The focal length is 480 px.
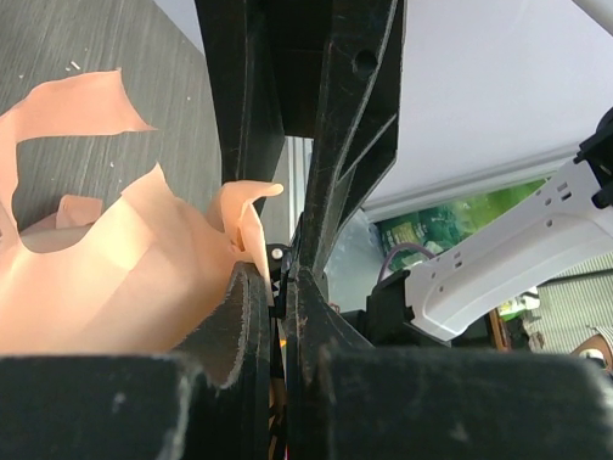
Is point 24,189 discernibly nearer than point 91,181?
Yes

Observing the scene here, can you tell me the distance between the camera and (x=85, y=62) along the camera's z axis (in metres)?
0.33

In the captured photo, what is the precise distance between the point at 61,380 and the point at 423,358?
0.084 feet

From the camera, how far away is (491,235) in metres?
0.41

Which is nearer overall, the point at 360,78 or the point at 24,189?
the point at 360,78

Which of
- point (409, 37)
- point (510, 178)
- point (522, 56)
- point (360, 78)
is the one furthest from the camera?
point (510, 178)

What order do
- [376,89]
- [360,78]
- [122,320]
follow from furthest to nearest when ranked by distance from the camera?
[376,89], [360,78], [122,320]

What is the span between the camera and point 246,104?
6.87 inches

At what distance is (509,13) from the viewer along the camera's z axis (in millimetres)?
532

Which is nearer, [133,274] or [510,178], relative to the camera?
[133,274]

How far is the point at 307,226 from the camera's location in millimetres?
172

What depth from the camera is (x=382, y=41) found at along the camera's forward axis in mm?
155

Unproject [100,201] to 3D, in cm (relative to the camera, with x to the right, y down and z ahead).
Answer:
(-13.8, -1.9, 31.3)

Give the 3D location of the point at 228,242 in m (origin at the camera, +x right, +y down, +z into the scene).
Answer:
(-0.027, 0.004, 0.161)

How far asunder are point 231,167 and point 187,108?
0.953 ft

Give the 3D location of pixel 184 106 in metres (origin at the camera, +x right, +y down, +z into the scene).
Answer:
(-0.114, -0.115, 0.435)

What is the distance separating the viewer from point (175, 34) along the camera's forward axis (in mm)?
451

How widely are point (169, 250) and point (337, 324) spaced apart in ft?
0.26

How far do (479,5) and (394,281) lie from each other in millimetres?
316

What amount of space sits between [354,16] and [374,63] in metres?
0.02

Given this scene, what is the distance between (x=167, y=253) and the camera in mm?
152

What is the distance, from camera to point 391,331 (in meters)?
0.47

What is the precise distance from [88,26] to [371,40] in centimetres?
28.0
